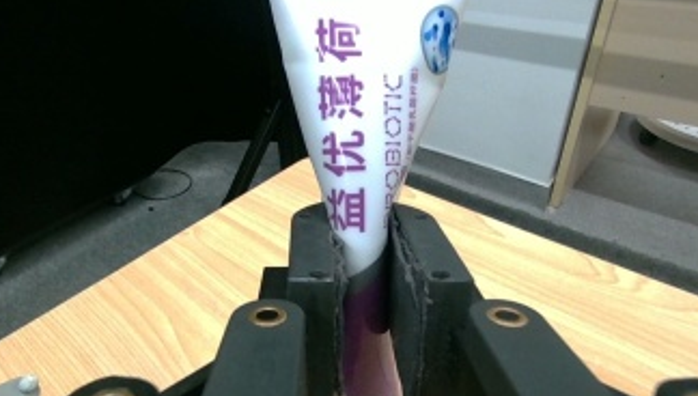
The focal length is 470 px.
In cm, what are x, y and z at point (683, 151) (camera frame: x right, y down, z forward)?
(110.8, -15.3, 162.5)

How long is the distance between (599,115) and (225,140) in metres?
1.244

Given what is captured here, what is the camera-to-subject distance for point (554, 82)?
4.059 ft

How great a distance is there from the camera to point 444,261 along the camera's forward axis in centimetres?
8.1

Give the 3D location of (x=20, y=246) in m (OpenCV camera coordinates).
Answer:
(-0.945, 0.139, 1.276)

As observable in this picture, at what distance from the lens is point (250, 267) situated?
0.356 metres

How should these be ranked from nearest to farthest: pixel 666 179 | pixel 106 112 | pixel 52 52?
pixel 52 52, pixel 106 112, pixel 666 179

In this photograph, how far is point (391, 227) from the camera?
0.096 meters

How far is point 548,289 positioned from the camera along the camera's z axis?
1.082 ft

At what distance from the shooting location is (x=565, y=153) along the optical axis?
131.0cm

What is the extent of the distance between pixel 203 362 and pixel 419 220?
237 millimetres

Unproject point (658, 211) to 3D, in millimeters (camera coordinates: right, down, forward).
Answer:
(862, 40, 1361)

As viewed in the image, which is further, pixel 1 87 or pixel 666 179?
pixel 666 179

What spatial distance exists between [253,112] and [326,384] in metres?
1.801

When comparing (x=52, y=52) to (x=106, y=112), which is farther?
(x=106, y=112)

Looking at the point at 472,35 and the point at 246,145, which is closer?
the point at 472,35

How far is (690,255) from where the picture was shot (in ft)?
3.970

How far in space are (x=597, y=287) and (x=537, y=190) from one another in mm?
1140

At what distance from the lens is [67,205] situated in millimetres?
1340

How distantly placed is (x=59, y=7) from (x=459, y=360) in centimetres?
137.1

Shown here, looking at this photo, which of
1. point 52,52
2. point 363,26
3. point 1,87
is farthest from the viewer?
point 52,52

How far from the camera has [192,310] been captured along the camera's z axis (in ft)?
1.051

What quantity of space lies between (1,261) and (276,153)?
0.940 m
